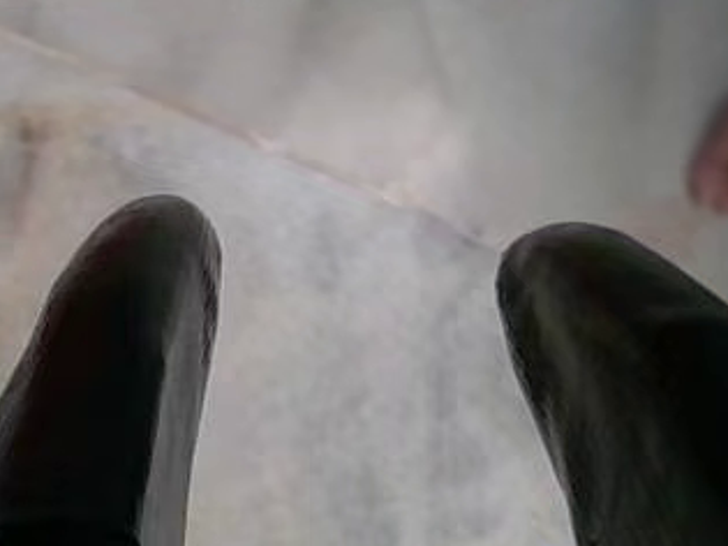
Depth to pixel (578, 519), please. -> 0.087 m
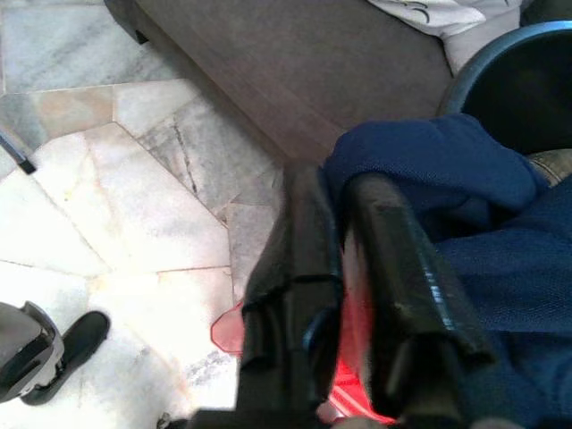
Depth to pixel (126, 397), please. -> 0.721 m
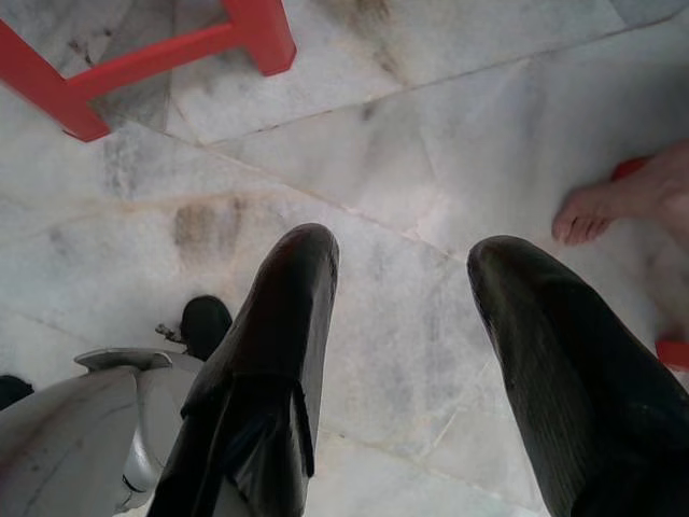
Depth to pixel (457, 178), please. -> 0.673 m
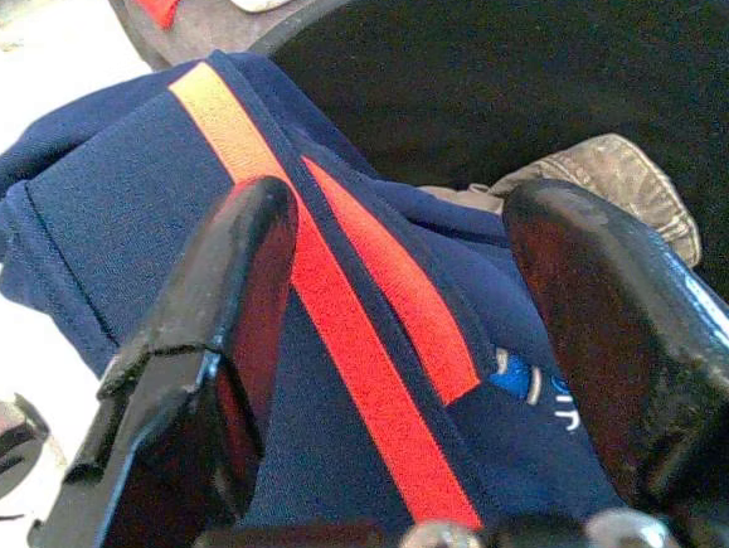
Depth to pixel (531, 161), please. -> 0.312 m
